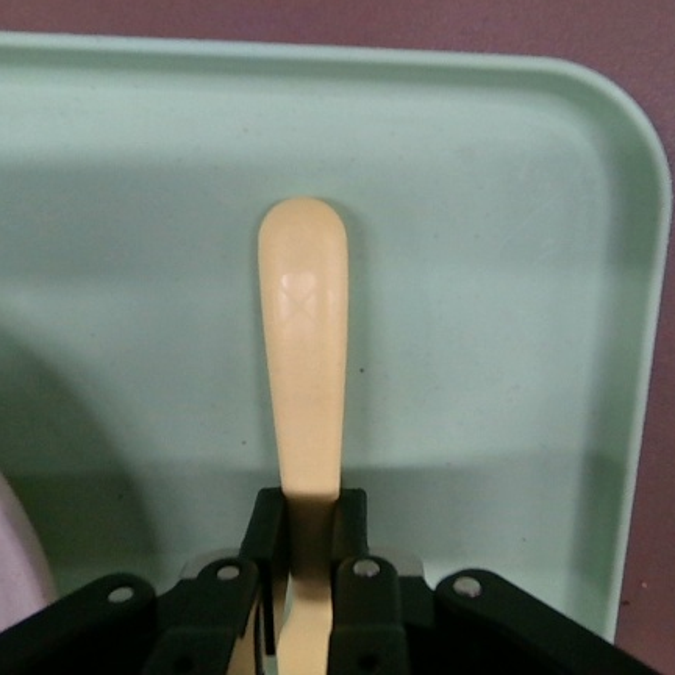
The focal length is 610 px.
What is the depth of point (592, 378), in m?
0.157
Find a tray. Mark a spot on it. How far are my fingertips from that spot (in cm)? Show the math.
Where the fingertips would meet: pixel (312, 522), depth ≈ 16.4 cm
Tray: pixel (61, 197), depth ≈ 14.6 cm
Ahead = object depth - fingertip depth = 14.6 - 16.4 = -1.8 cm
Right of the fingertips ≈ -6.0 cm
Down from the fingertips ≈ -8.5 cm
Total distance = √(ahead² + right² + down²) = √((-1.8)² + (-6.0)² + (-8.5)²) = 10.6 cm
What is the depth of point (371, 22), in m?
0.144
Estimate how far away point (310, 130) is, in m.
0.145
